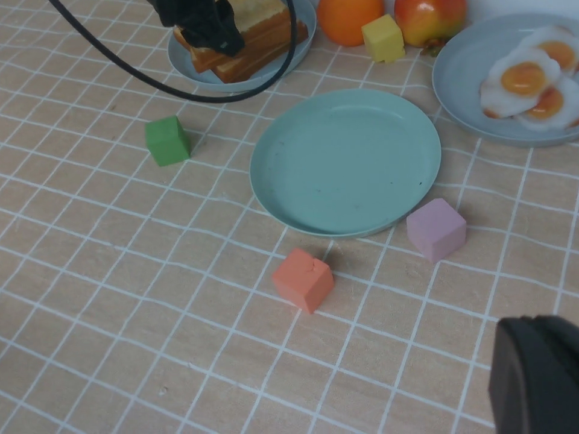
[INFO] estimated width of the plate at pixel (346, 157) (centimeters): 19
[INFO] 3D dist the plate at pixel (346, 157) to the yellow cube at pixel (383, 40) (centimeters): 15
